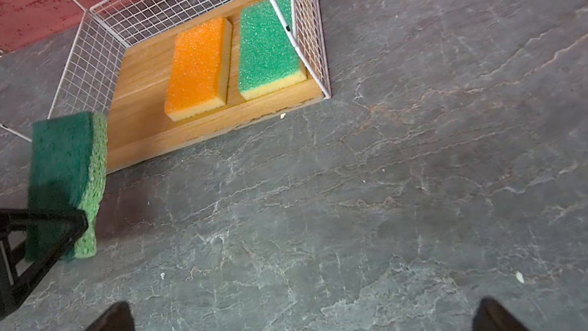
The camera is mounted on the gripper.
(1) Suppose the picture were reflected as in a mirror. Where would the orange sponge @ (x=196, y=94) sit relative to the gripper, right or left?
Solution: right
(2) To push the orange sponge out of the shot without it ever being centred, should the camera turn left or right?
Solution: right
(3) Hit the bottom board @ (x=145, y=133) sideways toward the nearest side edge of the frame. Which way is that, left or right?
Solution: left
